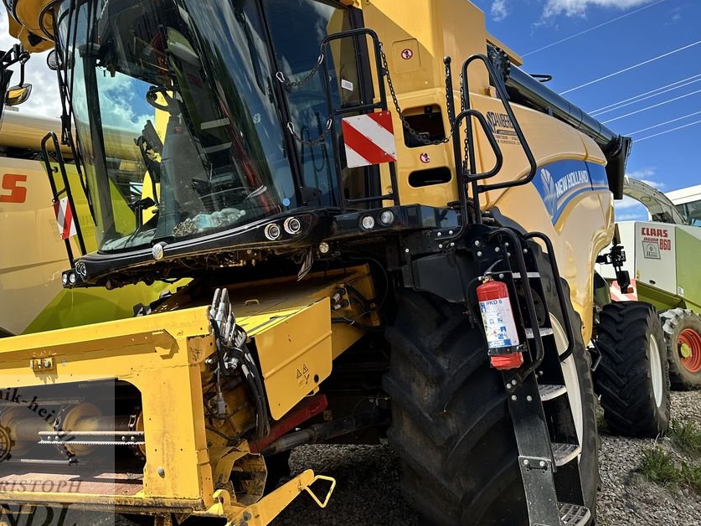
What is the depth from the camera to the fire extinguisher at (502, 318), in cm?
286.9
